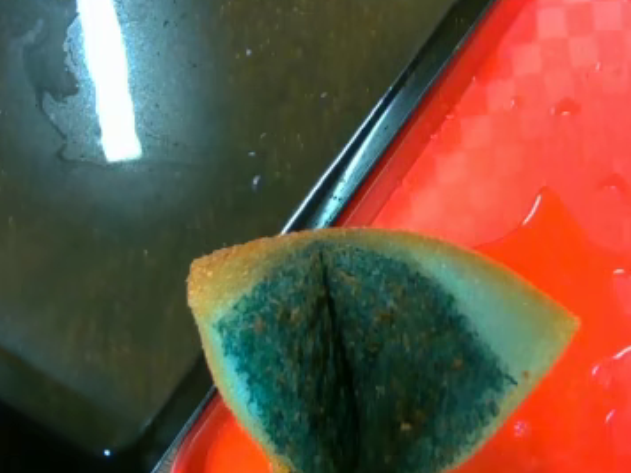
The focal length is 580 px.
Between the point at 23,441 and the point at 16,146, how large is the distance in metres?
0.105

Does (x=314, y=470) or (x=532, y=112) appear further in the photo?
(x=532, y=112)

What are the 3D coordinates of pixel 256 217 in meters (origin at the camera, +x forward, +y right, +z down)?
(0.221, -0.022, -0.007)

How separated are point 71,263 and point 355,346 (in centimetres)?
17.0

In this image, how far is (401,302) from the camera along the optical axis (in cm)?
7.8

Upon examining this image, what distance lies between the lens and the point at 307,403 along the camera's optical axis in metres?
0.074

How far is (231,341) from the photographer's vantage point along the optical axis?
0.076 meters

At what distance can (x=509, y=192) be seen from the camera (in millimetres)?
228

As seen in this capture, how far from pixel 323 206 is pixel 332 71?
0.166 ft

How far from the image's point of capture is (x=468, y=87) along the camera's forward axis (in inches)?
8.84

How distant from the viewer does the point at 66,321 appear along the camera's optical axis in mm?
218

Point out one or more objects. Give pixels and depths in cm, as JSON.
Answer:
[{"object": "green-and-yellow sponge", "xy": [362, 353], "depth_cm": 7.5}, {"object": "black pan", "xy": [6, 211], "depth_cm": 21.5}]

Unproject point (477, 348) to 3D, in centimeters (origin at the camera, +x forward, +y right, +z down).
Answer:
(7.6, 2.2, 1.5)

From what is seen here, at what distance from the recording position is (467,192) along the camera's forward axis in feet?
0.744

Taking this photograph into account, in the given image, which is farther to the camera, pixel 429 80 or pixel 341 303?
pixel 429 80

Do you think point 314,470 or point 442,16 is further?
point 442,16

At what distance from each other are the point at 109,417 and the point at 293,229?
0.325ft

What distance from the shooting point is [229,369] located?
0.076m
